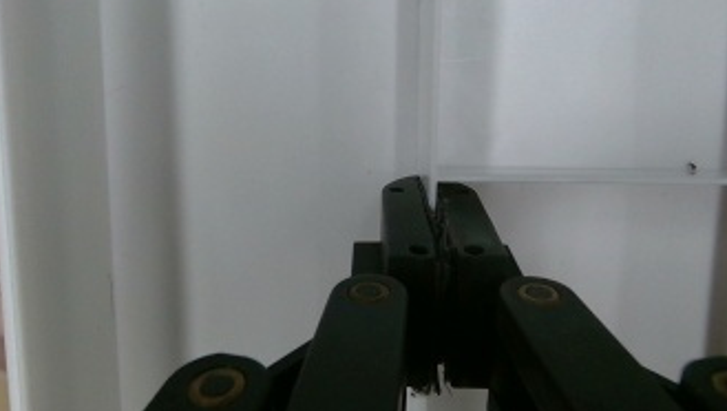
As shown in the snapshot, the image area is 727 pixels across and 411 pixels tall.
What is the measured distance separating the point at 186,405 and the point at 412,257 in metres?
0.043

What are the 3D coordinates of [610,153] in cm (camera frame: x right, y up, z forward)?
(9.3, 2.0, 17.6)

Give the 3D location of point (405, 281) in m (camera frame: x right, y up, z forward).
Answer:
(0.008, -0.013, 0.085)

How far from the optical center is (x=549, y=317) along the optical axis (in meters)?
0.069

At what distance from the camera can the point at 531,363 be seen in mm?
63

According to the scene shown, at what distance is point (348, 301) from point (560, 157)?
0.133 metres

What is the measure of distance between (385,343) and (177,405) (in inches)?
1.02

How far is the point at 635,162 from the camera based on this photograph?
0.175 metres

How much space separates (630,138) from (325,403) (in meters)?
0.166

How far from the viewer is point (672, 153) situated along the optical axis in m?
0.174

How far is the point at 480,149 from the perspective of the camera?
0.584 ft

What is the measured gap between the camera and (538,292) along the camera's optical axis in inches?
2.95

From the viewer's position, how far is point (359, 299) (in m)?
0.074

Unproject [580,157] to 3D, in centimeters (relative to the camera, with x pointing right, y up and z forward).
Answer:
(8.2, 1.8, 17.7)

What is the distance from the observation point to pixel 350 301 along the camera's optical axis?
0.242 feet

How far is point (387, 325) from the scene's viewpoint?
6.8 centimetres

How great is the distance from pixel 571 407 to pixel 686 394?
0.058 ft
